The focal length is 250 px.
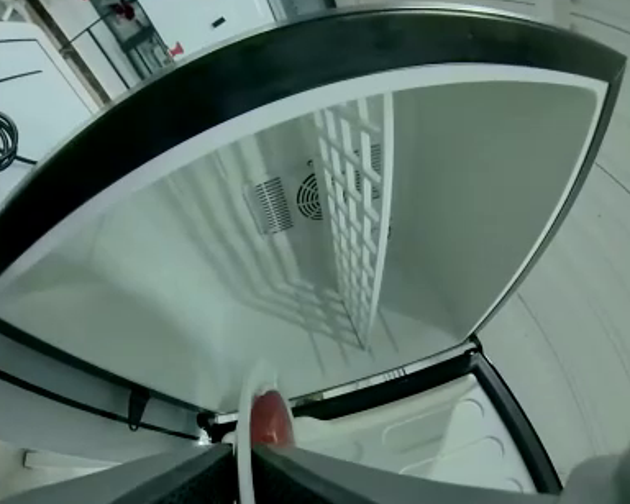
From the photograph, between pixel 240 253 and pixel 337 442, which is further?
pixel 240 253

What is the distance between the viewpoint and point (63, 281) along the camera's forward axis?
13.5 centimetres

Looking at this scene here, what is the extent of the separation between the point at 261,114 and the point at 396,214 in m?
0.394

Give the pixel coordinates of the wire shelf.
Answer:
(356, 209)

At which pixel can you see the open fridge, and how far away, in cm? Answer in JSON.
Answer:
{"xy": [207, 274], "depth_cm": 37.8}

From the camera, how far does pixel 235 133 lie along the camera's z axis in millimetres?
75

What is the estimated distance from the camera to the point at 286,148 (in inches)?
11.78

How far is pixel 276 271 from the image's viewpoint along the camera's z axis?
437mm

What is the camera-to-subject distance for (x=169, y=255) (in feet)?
1.050

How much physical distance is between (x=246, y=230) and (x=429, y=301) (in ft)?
1.020

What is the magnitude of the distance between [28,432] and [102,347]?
10.3 cm

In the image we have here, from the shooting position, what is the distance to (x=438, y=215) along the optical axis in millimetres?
346

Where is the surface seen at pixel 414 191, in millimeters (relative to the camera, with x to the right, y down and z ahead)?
(143, -89, 373)

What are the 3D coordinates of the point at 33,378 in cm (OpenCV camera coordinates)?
(-23.0, 9.4, 10.2)

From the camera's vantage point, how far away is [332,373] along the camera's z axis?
353 mm

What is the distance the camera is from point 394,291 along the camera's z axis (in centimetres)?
43.4

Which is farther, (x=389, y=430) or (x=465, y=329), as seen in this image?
(x=465, y=329)

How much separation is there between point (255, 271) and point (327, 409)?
250 millimetres

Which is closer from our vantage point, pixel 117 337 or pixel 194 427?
pixel 117 337
